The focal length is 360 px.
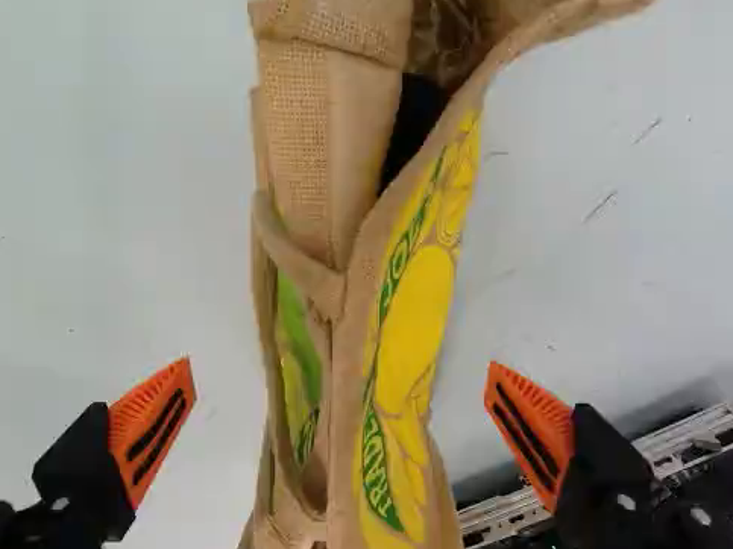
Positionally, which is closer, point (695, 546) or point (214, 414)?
point (695, 546)

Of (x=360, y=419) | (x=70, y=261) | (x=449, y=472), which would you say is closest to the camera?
(x=360, y=419)

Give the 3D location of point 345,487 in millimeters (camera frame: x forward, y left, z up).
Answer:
(193, 12, -118)

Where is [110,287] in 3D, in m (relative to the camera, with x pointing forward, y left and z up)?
(0.441, 0.331, -0.017)

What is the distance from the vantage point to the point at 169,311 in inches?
18.02

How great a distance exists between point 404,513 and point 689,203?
18.55 inches

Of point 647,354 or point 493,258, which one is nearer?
point 493,258

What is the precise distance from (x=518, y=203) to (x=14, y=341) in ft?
2.260

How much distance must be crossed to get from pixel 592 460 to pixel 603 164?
1.338ft

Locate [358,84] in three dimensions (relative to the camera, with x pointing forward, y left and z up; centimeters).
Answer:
(12.9, 0.3, 6.6)

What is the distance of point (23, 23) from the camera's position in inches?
13.48

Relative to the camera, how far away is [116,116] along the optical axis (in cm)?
37.8

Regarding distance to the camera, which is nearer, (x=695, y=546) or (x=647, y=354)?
(x=695, y=546)

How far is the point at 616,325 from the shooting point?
1.633 feet

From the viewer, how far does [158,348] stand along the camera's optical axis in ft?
1.559

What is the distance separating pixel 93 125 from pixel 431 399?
54.3 cm

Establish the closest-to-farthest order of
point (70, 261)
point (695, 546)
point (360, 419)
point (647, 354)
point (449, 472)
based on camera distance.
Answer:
point (695, 546)
point (360, 419)
point (70, 261)
point (647, 354)
point (449, 472)

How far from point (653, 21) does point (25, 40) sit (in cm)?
63.5

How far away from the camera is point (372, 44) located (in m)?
0.125

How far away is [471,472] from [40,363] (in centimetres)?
67.1

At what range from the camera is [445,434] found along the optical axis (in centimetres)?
54.9

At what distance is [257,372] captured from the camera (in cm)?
49.5

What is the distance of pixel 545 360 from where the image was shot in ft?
1.679
